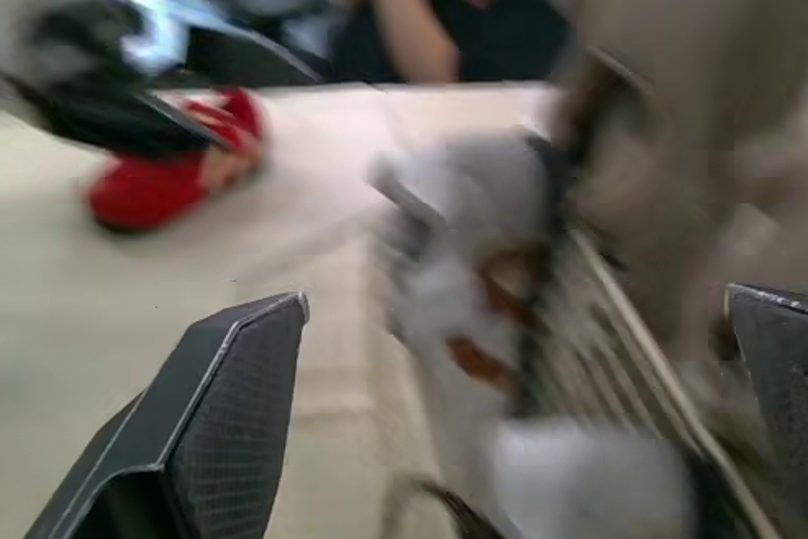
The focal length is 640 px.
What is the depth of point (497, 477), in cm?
15.8
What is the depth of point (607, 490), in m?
0.147
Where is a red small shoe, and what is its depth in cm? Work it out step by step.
Location: (138, 195)
Endpoints: (90, 211), (259, 115)
Size in the image = sqrt((259 - 90)**2 + (211 - 115)**2) = 194 px
Real size ~ 15.2 cm
Depth = focal length * real size / size in the image = 640 * 15.2 / 194 = 50.1 cm
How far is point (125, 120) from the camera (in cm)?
28.6
